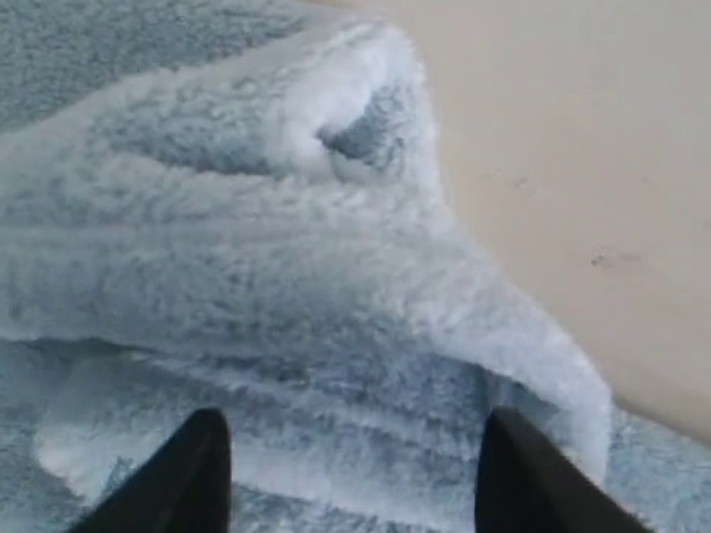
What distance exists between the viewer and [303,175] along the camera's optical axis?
0.13 meters

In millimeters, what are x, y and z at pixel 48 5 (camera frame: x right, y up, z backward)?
(-73, 62, -185)

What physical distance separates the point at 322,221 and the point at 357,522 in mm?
68

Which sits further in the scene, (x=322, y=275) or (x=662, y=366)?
(x=662, y=366)

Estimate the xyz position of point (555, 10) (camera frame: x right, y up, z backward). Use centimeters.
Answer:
(4.2, 5.3, -16.2)

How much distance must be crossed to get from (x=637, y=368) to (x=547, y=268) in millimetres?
28

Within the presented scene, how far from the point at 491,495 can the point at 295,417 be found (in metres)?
0.06

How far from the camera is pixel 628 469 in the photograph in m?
0.16

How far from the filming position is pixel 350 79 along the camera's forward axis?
0.480 ft

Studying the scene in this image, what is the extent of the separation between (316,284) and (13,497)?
128mm

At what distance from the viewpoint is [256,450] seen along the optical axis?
156 mm

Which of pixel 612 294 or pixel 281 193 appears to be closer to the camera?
pixel 281 193

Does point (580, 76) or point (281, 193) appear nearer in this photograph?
point (281, 193)

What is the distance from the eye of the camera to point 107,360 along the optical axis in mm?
161

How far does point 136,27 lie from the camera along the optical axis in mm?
180

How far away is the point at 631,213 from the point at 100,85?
0.12m

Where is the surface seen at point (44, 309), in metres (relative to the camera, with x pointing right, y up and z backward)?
(-0.058, -0.008, -0.147)

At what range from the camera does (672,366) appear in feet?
0.53

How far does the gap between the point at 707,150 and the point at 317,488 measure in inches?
4.07

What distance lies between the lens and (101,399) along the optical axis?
0.521 feet

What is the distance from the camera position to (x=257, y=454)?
15.6 cm
